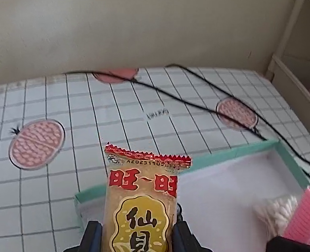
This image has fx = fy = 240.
Is it the case that pixel (24, 197) lies farther from the camera than pixel (295, 238)? Format: JSON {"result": true}
Calculate the distance from the teal-rimmed white box at (235, 153) to the rice cracker packet at (139, 231). (in inches) Format: JSON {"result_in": 6.3}
Which is the more faraway one, the teal-rimmed white box at (235, 153) or the pink rollers at (309, 215)? Format: JSON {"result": "teal-rimmed white box"}
Quick one: depth of the rice cracker packet at (139, 231), in inches? Format: JSON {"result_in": 4.3}
I need the actual distance from pixel (24, 197) to the pink rollers at (309, 215), not the on-screen one. (in inches) Format: JSON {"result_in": 9.1}
Who's farther from the camera here, pixel (124, 180) or pixel (67, 80)? Format: JSON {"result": "pixel (67, 80)"}
